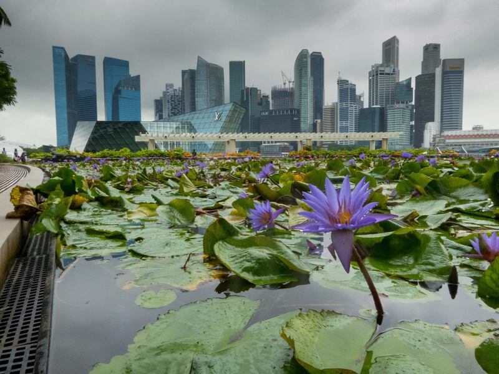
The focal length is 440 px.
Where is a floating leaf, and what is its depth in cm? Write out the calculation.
Location: (155, 298)
Endpoints: (135, 302), (176, 295)
Apparent size = √((176 − 135)² + (302 − 295)²) = 42 px
Actual size ≈ 6.6 cm
Depth = focal length × actual size ÷ apparent size = 440 × 6.6 ÷ 42 = 69.1 cm
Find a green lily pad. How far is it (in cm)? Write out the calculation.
Location: (259, 260)
Endpoints: (213, 247), (308, 271)
Apparent size = √((308 − 213)² + (271 − 247)²) = 98 px
Actual size ≈ 17.1 cm
Depth = focal length × actual size ÷ apparent size = 440 × 17.1 ÷ 98 = 76.8 cm
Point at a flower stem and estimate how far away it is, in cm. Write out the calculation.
Location: (368, 282)
Endpoints: (353, 245), (382, 315)
Apparent size = √((382 − 353)² + (315 − 245)²) = 76 px
Actual size ≈ 10.0 cm
Depth = focal length × actual size ÷ apparent size = 440 × 10.0 ÷ 76 = 57.9 cm
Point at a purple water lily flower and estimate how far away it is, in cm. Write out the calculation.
Location: (340, 214)
Endpoints: (325, 179), (349, 270)
Apparent size = √((349 − 325)² + (270 − 179)²) = 94 px
Actual size ≈ 12.4 cm
Depth = focal length × actual size ÷ apparent size = 440 × 12.4 ÷ 94 = 58.0 cm
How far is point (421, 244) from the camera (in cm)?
80.0
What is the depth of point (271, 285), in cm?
74.5
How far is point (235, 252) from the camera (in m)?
0.808
